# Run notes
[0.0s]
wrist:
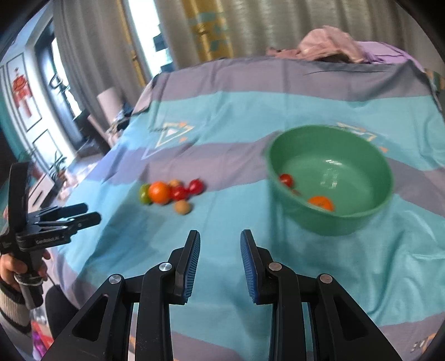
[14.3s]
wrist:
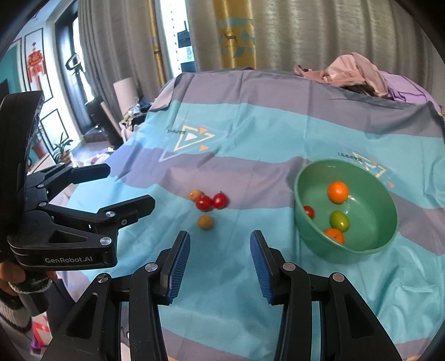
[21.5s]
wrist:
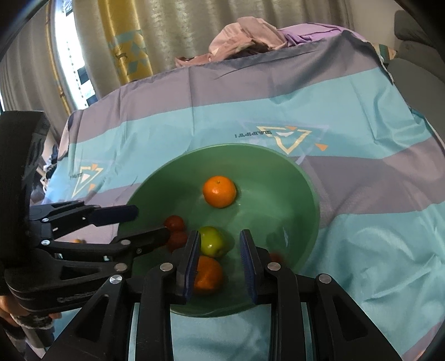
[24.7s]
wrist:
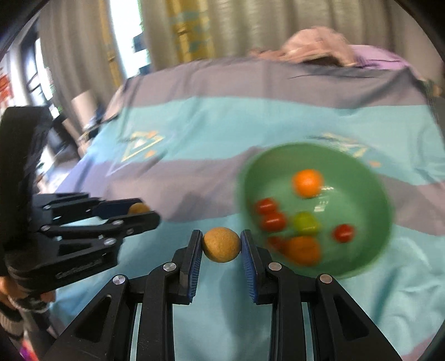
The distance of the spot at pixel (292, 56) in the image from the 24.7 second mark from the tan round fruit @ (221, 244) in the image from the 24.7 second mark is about 57.3 cm.
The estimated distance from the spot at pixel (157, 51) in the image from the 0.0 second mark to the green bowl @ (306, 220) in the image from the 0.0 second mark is 132.5 cm.
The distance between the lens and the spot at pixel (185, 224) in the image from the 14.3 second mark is 30.7 cm.
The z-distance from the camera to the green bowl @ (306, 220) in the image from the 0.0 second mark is 19.3 cm.
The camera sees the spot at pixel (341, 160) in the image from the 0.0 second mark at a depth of 26.6 cm.
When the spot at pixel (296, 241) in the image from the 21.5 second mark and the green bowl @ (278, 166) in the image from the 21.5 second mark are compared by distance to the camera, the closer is the spot at pixel (296, 241) in the image from the 21.5 second mark.
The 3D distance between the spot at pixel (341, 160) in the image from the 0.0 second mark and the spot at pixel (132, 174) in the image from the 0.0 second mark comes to 48.4 cm.
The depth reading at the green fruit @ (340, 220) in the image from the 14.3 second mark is 24.0 cm.
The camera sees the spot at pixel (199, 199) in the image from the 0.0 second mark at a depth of 30.4 cm.
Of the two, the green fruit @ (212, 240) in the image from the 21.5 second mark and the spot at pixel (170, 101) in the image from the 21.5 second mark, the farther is the spot at pixel (170, 101) in the image from the 21.5 second mark.
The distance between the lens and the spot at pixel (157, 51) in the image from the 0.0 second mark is 84.4 cm.
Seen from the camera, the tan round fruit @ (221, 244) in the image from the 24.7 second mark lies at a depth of 10.7 cm.
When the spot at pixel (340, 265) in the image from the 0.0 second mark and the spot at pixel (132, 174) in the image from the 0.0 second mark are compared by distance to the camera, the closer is the spot at pixel (340, 265) in the image from the 0.0 second mark.
